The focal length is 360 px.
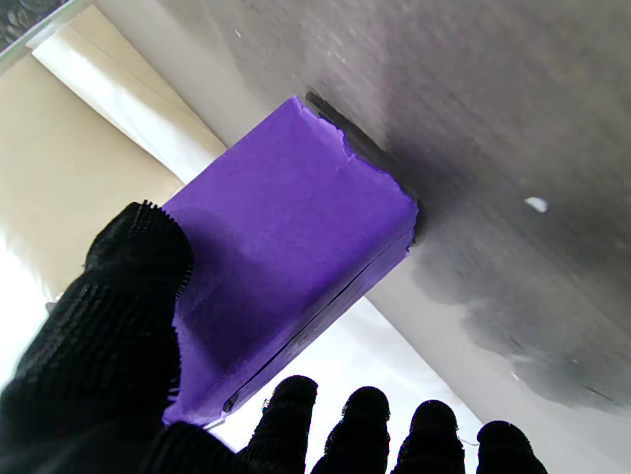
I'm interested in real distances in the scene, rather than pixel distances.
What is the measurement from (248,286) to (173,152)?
0.448m

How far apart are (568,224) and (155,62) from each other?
505mm

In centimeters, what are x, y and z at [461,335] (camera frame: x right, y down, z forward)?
(7.5, 5.0, 17.8)

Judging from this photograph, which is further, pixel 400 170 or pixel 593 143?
pixel 400 170

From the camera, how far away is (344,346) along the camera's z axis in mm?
425

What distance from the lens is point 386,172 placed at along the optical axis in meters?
0.098

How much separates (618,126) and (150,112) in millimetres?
556

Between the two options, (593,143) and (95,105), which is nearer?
(593,143)

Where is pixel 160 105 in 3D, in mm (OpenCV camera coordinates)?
(-210, -178, 512)

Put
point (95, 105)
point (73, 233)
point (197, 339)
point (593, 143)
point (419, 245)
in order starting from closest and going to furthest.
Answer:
point (593, 143) < point (197, 339) < point (419, 245) < point (73, 233) < point (95, 105)

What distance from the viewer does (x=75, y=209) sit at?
0.490 metres

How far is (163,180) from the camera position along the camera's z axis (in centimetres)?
50.1

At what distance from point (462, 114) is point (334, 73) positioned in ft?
0.134

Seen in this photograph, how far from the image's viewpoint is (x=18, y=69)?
59.5cm

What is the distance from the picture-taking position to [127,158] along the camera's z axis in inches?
20.28

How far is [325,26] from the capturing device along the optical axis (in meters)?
0.080

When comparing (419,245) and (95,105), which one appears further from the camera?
(95,105)

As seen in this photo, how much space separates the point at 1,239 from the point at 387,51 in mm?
579

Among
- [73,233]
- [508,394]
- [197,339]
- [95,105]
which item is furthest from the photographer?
[95,105]

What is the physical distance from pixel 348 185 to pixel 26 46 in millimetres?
188

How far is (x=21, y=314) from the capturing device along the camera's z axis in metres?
0.442

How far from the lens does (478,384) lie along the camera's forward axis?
0.238m

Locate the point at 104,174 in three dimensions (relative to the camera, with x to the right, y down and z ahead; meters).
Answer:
(-0.284, -0.084, 0.507)
